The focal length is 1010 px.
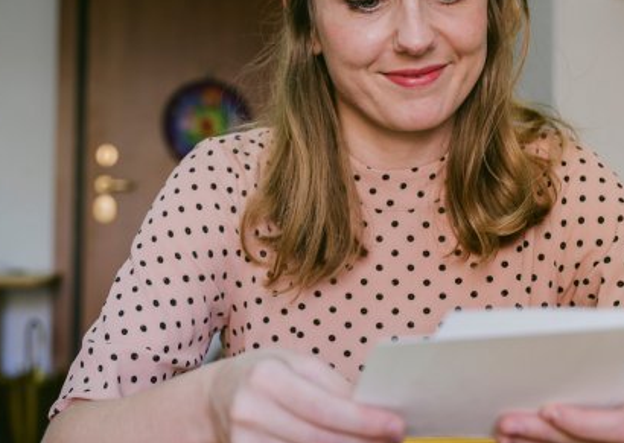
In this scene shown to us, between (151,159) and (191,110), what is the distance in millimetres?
251

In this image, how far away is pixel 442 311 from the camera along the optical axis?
1168mm

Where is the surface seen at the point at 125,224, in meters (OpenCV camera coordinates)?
(-0.74, 0.01, 3.98)

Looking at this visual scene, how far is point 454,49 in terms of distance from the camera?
3.63 feet

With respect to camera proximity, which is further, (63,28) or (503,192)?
(63,28)

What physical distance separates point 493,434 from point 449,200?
0.50 metres

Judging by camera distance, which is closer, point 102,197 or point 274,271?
point 274,271

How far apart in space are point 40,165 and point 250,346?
3.00 m

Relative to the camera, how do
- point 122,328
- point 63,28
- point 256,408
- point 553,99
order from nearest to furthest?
point 256,408, point 122,328, point 553,99, point 63,28

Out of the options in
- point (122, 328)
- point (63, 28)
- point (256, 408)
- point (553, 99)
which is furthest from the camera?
point (63, 28)

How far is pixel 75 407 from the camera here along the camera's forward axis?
0.97 metres

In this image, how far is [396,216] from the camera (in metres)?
1.18

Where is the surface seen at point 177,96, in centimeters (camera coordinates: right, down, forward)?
(-54, -50, 400)

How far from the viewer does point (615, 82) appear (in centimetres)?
226

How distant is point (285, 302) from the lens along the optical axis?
1.17m

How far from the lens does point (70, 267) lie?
3.95 meters

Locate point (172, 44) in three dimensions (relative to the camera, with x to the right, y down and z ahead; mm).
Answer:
(-560, -711, 4011)

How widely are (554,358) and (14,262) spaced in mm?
3610

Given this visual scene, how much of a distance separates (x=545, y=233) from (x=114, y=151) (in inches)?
118

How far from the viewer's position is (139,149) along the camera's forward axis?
13.1 feet

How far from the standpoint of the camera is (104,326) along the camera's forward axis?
3.43 ft

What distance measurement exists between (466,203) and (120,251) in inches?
117
